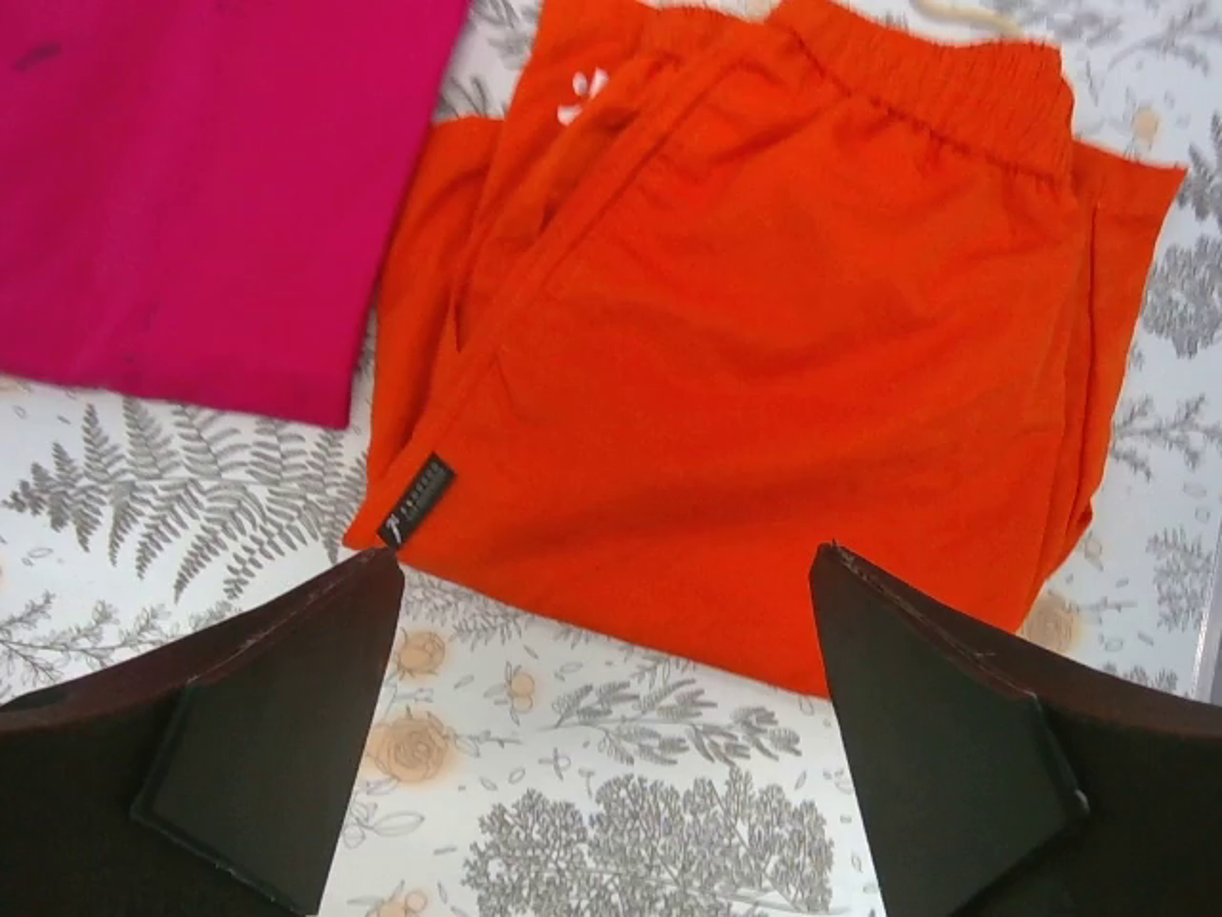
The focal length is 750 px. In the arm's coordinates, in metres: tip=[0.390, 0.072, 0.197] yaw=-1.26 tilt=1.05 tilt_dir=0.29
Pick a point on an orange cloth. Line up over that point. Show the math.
Orange cloth: pixel (764, 365)
Going straight down, the gripper lands at: (592, 581)
Gap right in the picture ≈ 0.066 m
Gap up in the picture ≈ 0.083 m
Picture right, in the arm's axes = (cos(yaw), sin(yaw)) = (cos(-1.26), sin(-1.26)) = (0.306, -0.952)
Picture up, in the arm's axes = (-sin(yaw), cos(yaw)) = (0.952, 0.306)
Move = gap right * picture right + gap up * picture up = 0.066 * (0.306, -0.952) + 0.083 * (0.952, 0.306) = (0.099, -0.037) m
New position = tip + move = (0.390, 0.072) + (0.099, -0.037) = (0.489, 0.035) m
Distance to move = sqrt(0.099^2 + (-0.037)^2) = 0.106 m
Lined up before the move (within 0.02 m)? 0.106 >= 0.02, so no
